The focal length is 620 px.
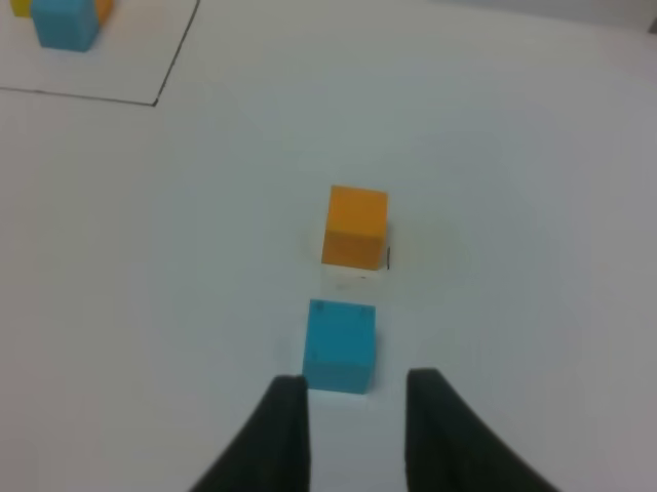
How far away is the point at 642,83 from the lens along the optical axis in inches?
24.44

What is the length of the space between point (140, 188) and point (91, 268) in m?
0.078

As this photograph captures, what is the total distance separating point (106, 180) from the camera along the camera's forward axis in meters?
0.469

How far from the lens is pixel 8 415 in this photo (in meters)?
0.352

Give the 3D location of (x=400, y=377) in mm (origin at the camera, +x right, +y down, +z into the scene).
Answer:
(44, 82, 392)

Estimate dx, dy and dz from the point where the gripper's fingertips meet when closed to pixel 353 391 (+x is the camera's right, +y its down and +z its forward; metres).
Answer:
(0.011, 0.057, 0.258)

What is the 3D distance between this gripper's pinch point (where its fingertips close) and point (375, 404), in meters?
0.269

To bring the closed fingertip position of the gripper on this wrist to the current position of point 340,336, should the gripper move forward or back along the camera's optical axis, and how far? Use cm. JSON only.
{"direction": "forward", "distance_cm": 24.3}

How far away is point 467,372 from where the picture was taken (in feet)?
1.311

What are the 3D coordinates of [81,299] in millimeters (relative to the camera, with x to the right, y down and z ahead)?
(-159, 34, 403)

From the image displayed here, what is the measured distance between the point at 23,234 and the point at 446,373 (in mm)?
298

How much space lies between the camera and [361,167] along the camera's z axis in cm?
50.7

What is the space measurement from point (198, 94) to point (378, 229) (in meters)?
0.226

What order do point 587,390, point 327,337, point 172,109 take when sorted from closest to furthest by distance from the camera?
point 587,390 < point 327,337 < point 172,109

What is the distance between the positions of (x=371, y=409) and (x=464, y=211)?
185 mm

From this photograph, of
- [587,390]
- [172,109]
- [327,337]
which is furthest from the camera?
[172,109]

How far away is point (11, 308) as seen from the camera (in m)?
0.394

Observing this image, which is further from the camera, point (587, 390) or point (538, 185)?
point (538, 185)

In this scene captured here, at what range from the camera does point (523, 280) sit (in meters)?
0.451

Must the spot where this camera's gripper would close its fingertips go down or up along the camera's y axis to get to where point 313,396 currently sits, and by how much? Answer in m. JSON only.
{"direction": "down", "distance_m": 0.060}

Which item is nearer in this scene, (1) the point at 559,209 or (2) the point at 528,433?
(2) the point at 528,433

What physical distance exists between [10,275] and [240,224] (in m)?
0.153

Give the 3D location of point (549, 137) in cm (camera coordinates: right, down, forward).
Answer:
(19.2, -9.6, 55.4)

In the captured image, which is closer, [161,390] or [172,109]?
[161,390]

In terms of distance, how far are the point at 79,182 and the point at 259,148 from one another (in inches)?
5.44

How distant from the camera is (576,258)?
0.469 metres

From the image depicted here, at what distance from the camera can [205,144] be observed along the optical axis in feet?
1.656
